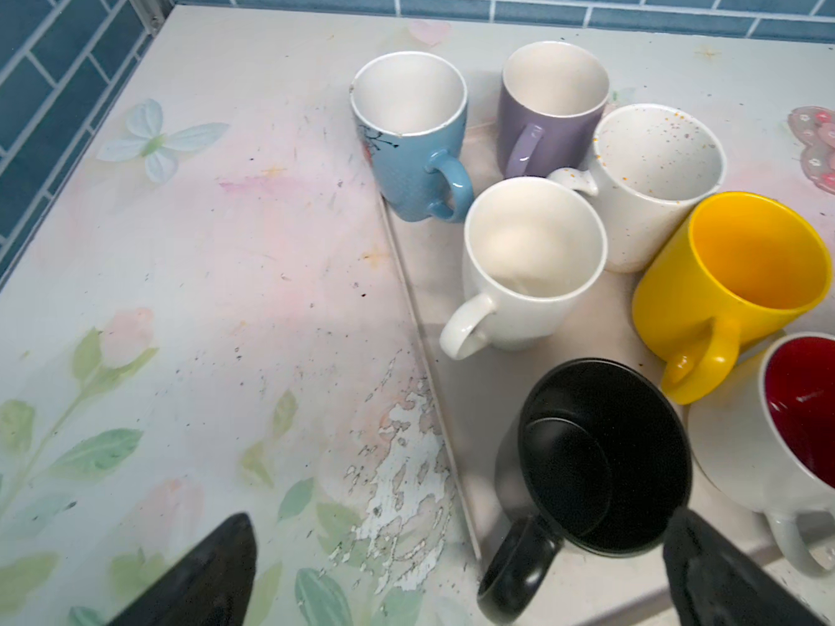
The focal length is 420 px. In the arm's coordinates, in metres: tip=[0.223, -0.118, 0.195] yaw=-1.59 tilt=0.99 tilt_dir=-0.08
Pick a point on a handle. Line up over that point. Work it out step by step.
Handle: pixel (458, 332)
Spot straight below the gripper: (436, 528)
Gap right in the image ≈ 0.007 m
Gap up in the image ≈ 0.086 m
Image right, in the arm's axes = (cos(yaw), sin(yaw)) = (cos(-1.59), sin(-1.59)) = (-0.019, -1.000)
Image up, in the arm's axes = (-sin(yaw), cos(yaw)) = (1.000, -0.019)
Move = gap right * image right + gap up * image up = 0.007 * (-0.019, -1.000) + 0.086 * (1.000, -0.019) = (0.086, -0.009) m
Target = tip + move = (0.223, -0.118) + (0.086, -0.009) = (0.309, -0.127) m
Distance to move = sqrt(0.086^2 + (-0.009)^2) = 0.086 m
Lined up already (within 0.02 m)? 0.086 >= 0.02, so no
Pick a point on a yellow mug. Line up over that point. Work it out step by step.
Yellow mug: pixel (740, 272)
Spot straight below the gripper: (436, 528)
Gap right in the image ≈ 0.214 m
Gap up in the image ≈ 0.147 m
Image right, in the arm's axes = (cos(yaw), sin(yaw)) = (cos(-1.59), sin(-1.59)) = (-0.019, -1.000)
Image up, in the arm's axes = (-sin(yaw), cos(yaw)) = (1.000, -0.019)
Move = gap right * image right + gap up * image up = 0.214 * (-0.019, -1.000) + 0.147 * (1.000, -0.019) = (0.143, -0.217) m
Target = tip + move = (0.223, -0.118) + (0.143, -0.217) = (0.366, -0.335) m
Distance to move = sqrt(0.143^2 + (-0.217)^2) = 0.260 m
Lined up already (within 0.02 m)? 0.260 >= 0.02, so no
